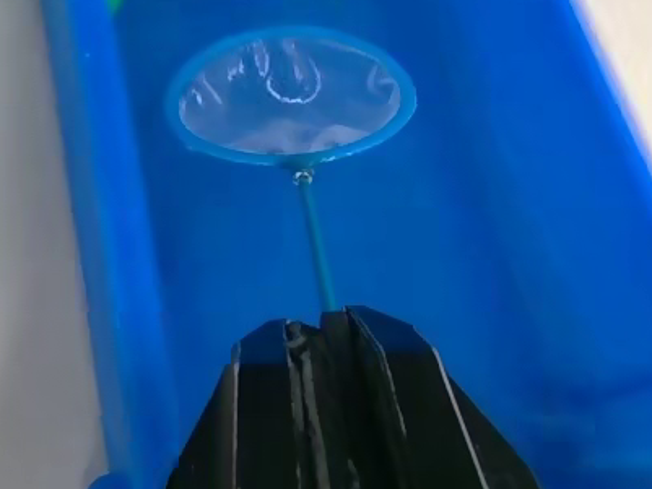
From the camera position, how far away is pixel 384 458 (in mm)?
63

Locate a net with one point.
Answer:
[290, 96]

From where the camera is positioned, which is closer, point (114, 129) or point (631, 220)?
point (114, 129)

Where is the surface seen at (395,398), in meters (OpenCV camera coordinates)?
(0.007, 0.016, 0.066)

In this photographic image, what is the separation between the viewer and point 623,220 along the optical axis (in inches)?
9.29

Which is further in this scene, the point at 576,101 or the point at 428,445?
the point at 576,101

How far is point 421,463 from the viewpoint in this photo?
6.0 cm

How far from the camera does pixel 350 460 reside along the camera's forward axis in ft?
0.211

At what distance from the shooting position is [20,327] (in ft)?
0.614

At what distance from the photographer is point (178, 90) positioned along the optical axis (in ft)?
0.609

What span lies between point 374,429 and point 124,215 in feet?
0.327

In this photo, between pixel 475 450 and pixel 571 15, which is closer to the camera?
pixel 475 450

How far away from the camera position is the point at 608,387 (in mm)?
242

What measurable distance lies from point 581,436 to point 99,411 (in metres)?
0.180

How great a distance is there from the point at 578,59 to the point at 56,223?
196 mm

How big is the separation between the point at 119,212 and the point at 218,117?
0.186 feet

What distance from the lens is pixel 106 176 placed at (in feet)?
0.498

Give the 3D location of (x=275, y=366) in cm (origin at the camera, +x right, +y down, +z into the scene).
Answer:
(-0.6, 1.4, 7.1)
